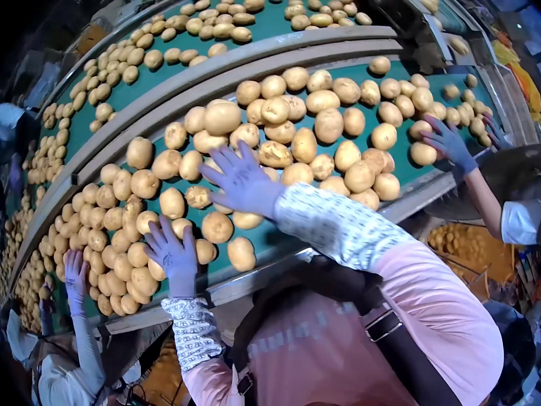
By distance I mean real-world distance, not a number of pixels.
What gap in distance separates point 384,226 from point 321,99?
1.096 feet

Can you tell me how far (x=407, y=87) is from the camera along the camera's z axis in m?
0.417

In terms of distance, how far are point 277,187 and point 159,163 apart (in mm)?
281

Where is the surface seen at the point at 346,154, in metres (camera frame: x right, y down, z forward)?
(0.166, -0.108, 0.427)

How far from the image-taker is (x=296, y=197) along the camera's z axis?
0.323 metres

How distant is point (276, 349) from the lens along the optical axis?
8.18 inches

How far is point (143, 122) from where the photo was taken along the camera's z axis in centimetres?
41.4

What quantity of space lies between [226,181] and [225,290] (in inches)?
8.98

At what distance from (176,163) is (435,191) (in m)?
0.634

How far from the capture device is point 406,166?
1.550 feet

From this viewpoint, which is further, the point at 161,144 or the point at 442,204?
the point at 442,204

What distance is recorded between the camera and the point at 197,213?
46.9 centimetres

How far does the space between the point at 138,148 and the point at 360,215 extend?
484 mm

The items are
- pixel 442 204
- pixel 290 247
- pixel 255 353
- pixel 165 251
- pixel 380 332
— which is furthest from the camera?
pixel 442 204

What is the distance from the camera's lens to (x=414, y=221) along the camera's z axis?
1.177m

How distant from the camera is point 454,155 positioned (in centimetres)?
37.1

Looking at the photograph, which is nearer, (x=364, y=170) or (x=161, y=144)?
(x=364, y=170)

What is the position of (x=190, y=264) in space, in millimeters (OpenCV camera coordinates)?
(-157, 117, 371)

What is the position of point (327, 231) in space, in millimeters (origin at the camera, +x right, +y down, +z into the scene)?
(80, 40, 282)

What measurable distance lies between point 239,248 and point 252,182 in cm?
15.4

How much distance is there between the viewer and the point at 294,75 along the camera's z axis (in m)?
0.427

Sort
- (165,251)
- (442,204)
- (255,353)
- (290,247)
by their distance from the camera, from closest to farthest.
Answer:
(255,353), (165,251), (290,247), (442,204)
